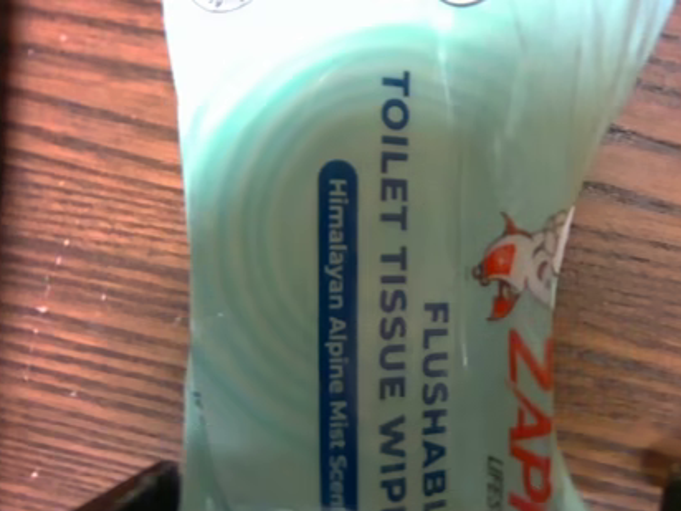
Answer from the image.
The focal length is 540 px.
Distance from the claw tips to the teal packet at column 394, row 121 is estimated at 6.3 cm.
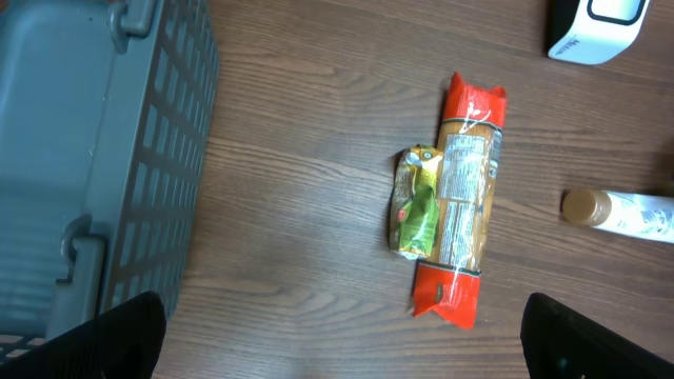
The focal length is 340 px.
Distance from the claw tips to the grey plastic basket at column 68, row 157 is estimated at 44.3 cm.
